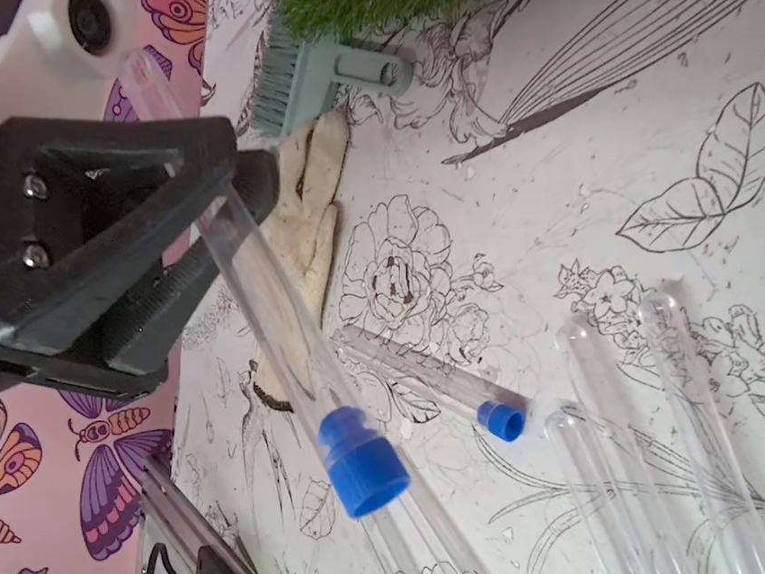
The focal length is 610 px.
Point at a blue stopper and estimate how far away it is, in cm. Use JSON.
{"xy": [369, 477], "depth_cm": 12.7}
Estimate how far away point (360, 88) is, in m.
0.42
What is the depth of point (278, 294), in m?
0.15
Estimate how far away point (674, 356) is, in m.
0.24
